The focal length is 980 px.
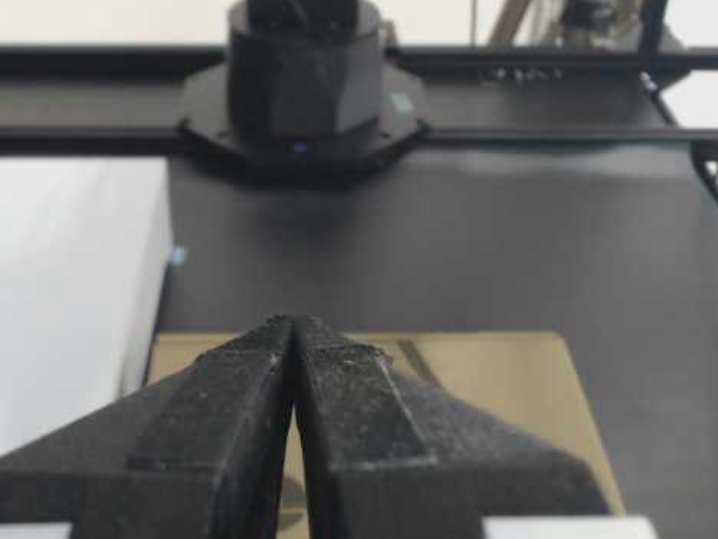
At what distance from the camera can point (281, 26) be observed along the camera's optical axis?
70.1cm

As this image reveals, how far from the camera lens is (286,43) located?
0.69 m

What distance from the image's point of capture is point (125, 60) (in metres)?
0.91

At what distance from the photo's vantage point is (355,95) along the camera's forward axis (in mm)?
735

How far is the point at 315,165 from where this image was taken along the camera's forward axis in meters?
0.73

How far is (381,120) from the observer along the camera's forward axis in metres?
0.79

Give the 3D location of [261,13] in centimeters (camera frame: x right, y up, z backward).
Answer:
(-6.9, 18.1, -69.2)

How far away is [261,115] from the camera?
0.73 m

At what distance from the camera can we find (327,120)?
73.3 cm

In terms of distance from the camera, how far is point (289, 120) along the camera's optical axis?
72.9 centimetres

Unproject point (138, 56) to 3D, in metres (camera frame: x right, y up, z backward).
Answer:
(-0.206, 0.200, -0.912)

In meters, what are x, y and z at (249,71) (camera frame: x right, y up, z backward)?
(-0.080, 0.144, -0.713)
